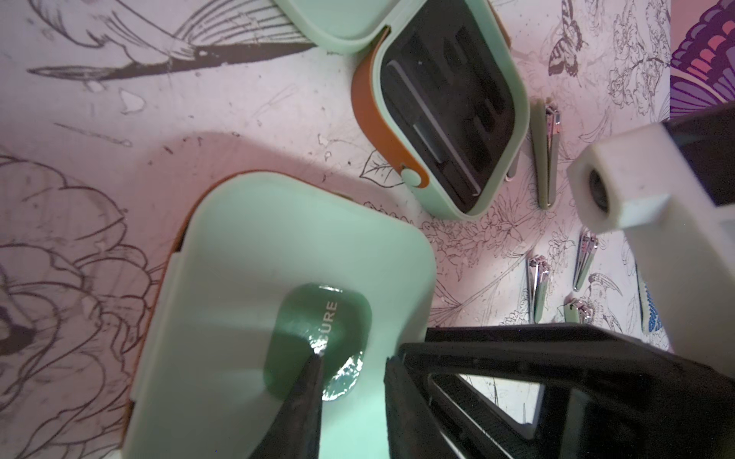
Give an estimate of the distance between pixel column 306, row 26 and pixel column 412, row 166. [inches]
2.8 inches
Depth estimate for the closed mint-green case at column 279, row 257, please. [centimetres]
8.6 centimetres
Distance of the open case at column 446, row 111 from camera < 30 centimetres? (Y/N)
Y
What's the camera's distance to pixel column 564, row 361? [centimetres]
8.4 centimetres
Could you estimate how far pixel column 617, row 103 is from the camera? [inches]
12.0 inches
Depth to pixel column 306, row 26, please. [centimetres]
10.5 centimetres
